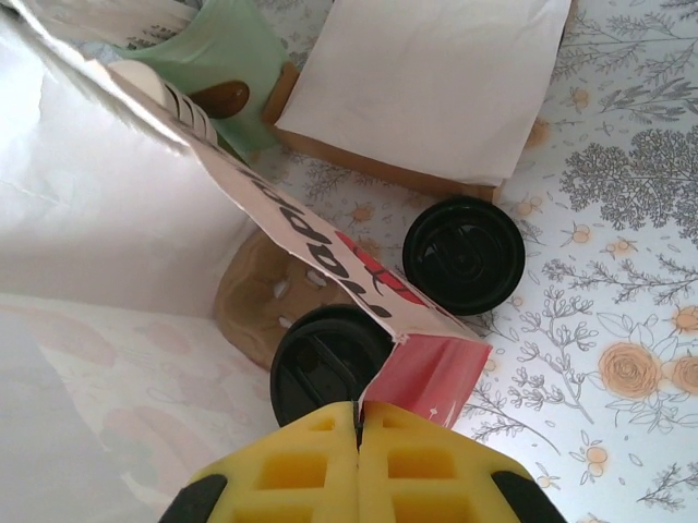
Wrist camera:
Q: Report the depth value at the point at (468, 406).
[A] 8.4 inches
[B] 13.0 inches
A: B
Q: Let me check the distance from the point at (214, 36) to the takeout coffee near (316, 376).
[A] 45.7 inches
[B] 9.5 inches
[C] 20.8 inches
A: B
Q: Next, the distance between the point at (468, 406) and the point at (596, 82).
[A] 17.8 inches
[B] 4.5 inches
[C] 7.2 inches
[D] 11.3 inches
A: D
Q: From the camera, how far is the takeout coffee near (316, 376)?
[A] 4.3 inches
[B] 9.3 inches
A: B
